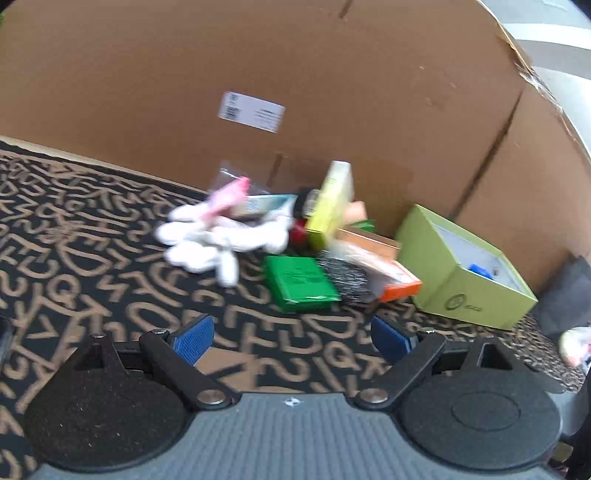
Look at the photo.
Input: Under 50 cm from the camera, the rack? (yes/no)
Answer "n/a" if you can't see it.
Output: n/a
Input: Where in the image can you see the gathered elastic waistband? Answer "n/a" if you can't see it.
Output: n/a
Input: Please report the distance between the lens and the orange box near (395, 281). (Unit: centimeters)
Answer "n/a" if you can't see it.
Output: 29.0
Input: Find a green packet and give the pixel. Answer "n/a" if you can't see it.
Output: (301, 283)
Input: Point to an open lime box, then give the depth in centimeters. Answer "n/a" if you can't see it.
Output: (477, 295), 32.0 cm
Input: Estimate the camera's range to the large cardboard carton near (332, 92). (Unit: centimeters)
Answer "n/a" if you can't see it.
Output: 31.7
